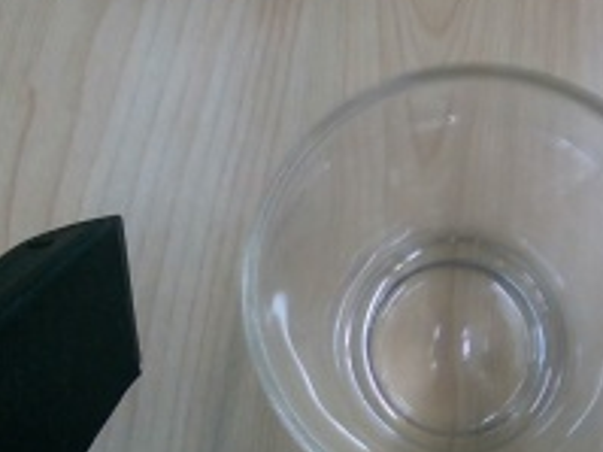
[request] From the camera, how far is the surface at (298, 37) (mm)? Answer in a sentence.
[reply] The camera is separated from the surface at (298, 37) by 218 millimeters.
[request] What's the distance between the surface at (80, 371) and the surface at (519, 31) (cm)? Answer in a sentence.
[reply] The direct distance between the surface at (80, 371) and the surface at (519, 31) works out to 17.6 centimeters.
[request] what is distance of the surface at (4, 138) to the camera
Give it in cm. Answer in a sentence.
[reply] The z-distance from the camera to the surface at (4, 138) is 22.4 centimeters.
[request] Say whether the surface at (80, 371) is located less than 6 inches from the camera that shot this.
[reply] yes
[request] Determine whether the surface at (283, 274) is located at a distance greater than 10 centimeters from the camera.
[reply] yes
